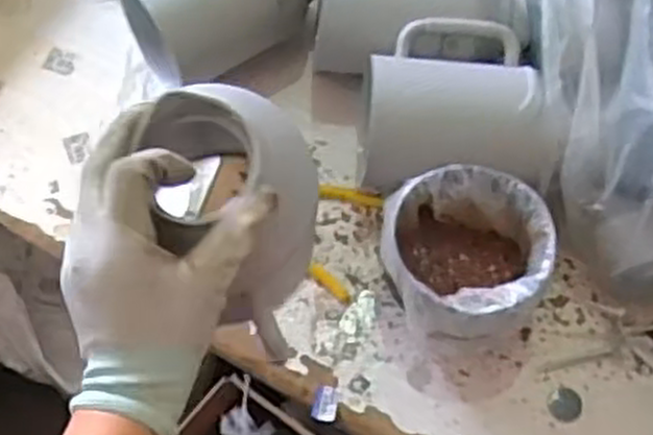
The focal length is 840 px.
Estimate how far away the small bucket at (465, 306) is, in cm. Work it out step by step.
Opposite edges: (379, 252), (556, 252)
Physical size ≈ 17.3 cm
Apparent size = 556 - 379 = 177 px
Distance from the camera = focal length · physical size / apparent size = 840 · 17.3 / 177 = 82.1 cm
